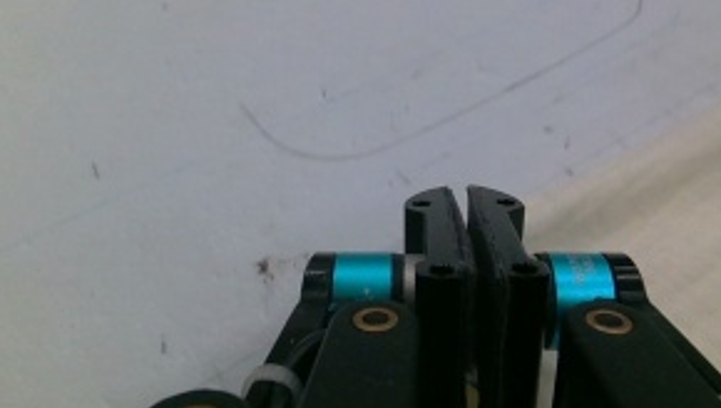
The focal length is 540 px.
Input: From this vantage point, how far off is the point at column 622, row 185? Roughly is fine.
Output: ~133 millimetres
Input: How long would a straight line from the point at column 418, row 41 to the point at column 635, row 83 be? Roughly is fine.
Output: ~67 millimetres
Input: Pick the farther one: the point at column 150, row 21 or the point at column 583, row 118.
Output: The point at column 150, row 21
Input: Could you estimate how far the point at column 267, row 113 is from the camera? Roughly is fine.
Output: ~155 millimetres
